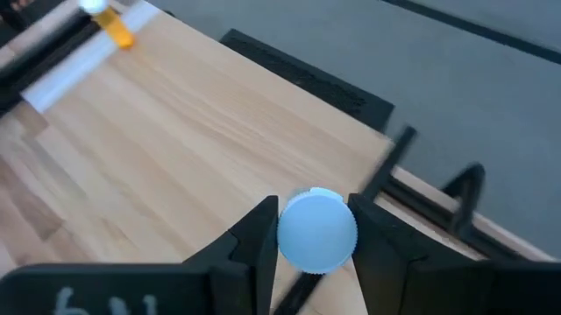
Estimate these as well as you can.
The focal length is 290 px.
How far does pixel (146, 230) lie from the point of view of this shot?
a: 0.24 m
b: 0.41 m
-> b: 0.41 m
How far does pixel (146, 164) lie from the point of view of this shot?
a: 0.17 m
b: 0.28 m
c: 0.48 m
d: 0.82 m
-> b: 0.28 m
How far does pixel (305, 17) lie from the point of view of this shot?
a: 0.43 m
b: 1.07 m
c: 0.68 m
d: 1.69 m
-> d: 1.69 m
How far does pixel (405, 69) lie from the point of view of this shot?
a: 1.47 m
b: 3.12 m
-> a: 1.47 m
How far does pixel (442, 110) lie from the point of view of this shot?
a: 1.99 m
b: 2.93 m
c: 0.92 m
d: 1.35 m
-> d: 1.35 m
